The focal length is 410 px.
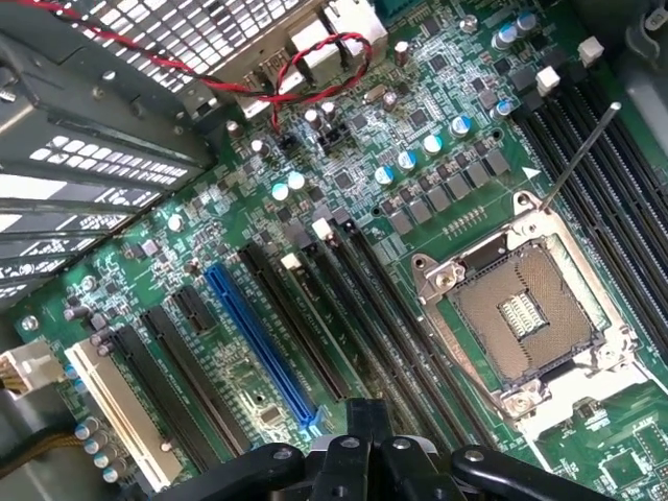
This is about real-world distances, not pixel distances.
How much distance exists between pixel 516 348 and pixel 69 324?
232 millimetres

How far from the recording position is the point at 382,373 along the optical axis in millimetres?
207

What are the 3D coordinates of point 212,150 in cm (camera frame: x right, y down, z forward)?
(-6.0, -5.2, 20.5)

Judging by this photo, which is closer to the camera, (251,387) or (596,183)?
(596,183)

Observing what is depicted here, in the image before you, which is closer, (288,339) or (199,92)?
(199,92)

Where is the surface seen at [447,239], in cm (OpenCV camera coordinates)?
(5.5, -0.8, 19.9)

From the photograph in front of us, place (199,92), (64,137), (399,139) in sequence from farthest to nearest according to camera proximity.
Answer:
(399,139), (199,92), (64,137)

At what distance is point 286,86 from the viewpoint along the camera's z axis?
184 mm

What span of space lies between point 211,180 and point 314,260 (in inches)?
2.63

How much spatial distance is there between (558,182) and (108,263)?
218mm

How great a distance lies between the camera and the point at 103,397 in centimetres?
20.6

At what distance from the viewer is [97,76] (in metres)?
0.130

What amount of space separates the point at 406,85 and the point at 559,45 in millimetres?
72

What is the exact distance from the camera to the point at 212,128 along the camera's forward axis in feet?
0.662

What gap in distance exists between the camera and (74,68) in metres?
0.120

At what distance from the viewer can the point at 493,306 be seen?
0.198 meters

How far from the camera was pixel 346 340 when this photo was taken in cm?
19.0

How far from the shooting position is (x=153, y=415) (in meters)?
0.220

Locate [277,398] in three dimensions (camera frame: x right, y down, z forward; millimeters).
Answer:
(-29, 74, 214)

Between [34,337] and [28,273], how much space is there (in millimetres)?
47

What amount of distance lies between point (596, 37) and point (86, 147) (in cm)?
21.3

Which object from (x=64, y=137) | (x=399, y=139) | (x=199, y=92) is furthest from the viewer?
(x=399, y=139)

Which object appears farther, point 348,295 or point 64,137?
point 348,295
